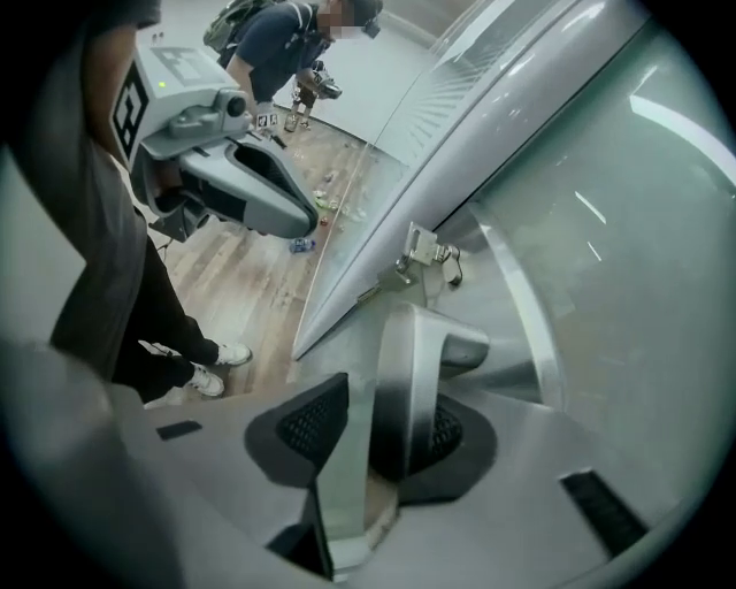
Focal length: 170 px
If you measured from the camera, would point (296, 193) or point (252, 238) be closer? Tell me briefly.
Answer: point (296, 193)
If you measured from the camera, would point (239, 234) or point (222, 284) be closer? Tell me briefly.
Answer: point (222, 284)
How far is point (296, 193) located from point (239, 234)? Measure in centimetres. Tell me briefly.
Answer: It's about 139.7 cm.
